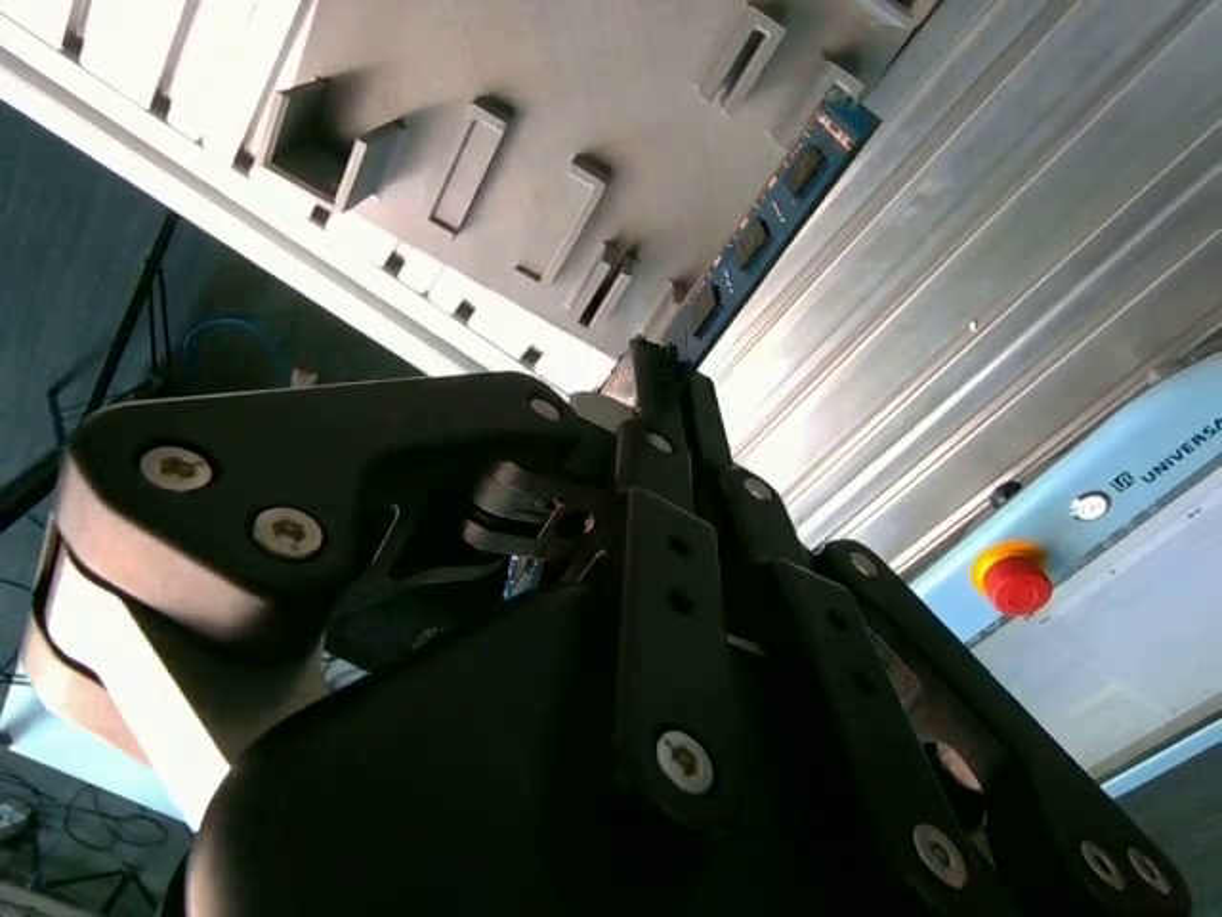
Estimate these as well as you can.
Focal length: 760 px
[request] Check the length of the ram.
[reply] 60mm.
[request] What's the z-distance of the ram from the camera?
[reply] 153mm.
